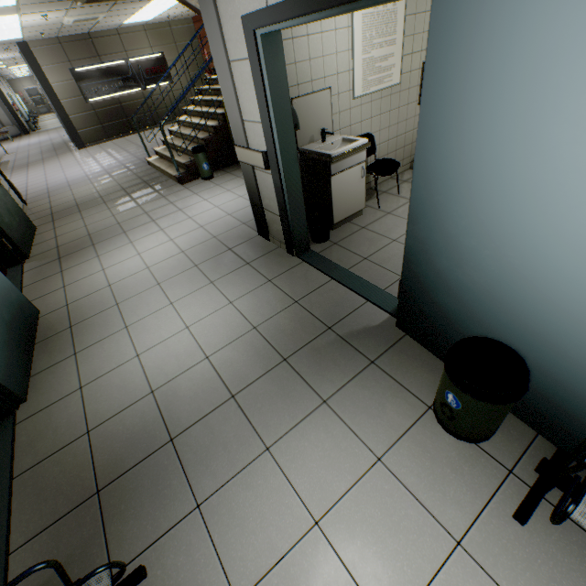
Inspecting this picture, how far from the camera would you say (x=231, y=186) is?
583cm

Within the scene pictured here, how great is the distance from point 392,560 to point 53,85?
15497 millimetres

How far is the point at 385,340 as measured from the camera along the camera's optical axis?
8.03 feet

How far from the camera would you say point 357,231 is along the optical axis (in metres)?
3.82

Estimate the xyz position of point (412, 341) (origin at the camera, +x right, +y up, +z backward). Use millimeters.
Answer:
(979, -394, -2400)

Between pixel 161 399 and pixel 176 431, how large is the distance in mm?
339

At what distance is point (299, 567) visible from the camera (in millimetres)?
1476

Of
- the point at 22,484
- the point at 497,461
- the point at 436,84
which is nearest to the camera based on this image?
the point at 436,84

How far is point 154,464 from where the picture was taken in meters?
1.97

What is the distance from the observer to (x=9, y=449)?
2.18 m

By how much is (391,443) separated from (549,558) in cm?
80

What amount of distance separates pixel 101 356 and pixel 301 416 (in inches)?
80.9

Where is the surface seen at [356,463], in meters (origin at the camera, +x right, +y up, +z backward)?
(0.39, -1.04, -1.79)

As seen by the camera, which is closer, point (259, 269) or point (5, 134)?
point (259, 269)

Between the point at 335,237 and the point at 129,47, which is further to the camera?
the point at 129,47

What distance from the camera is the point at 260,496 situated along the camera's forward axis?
1.73 metres

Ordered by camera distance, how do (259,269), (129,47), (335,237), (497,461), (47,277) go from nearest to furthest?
1. (497,461)
2. (259,269)
3. (335,237)
4. (47,277)
5. (129,47)

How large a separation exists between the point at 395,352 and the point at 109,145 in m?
13.6

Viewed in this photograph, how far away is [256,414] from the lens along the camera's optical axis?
2.12 meters

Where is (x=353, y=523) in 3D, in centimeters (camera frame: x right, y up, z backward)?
(33, -124, -157)

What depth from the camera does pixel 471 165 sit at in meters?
1.38

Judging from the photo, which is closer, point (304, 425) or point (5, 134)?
point (304, 425)

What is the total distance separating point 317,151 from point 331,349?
2.31 m
